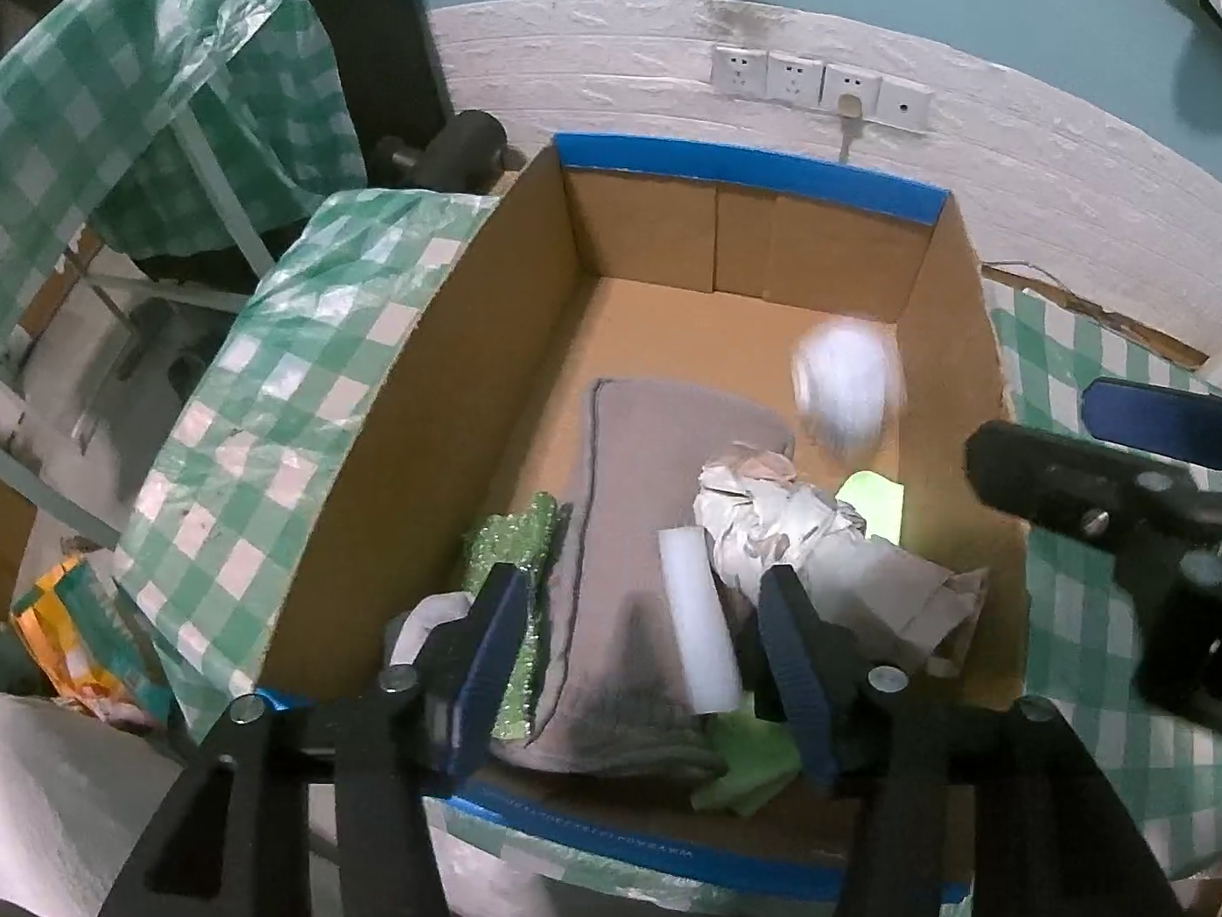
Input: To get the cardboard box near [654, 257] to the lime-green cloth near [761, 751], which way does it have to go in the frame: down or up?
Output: Down.
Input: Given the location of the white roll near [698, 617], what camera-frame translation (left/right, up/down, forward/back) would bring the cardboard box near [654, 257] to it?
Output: Right: 1.1 cm, down: 17.7 cm, back: 15.3 cm.
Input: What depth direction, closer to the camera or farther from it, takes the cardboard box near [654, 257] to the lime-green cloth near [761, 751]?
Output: Closer.
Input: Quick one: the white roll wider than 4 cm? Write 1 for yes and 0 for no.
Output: 0
